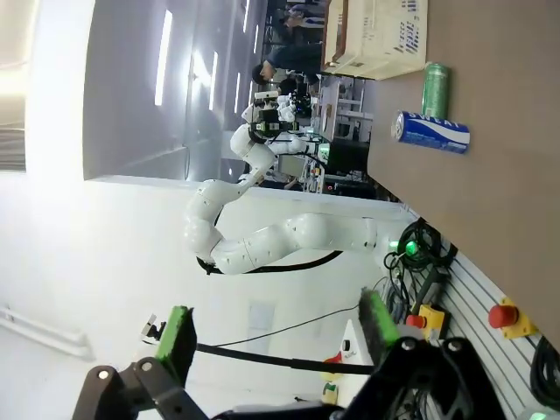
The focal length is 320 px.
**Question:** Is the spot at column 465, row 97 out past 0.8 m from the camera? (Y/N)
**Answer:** N

